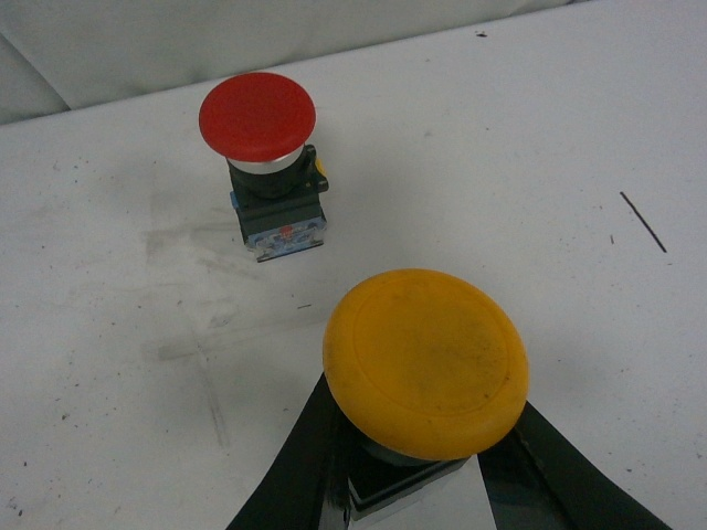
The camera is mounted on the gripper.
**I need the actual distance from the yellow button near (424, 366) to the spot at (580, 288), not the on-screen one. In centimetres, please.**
15.9 centimetres.

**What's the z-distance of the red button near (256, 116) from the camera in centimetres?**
14.1 centimetres.

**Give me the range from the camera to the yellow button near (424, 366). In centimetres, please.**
7.1 centimetres.

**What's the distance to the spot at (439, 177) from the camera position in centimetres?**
22.6 centimetres.

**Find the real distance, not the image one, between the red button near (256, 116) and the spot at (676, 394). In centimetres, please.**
19.8 centimetres.

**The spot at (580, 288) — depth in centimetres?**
20.1 centimetres.

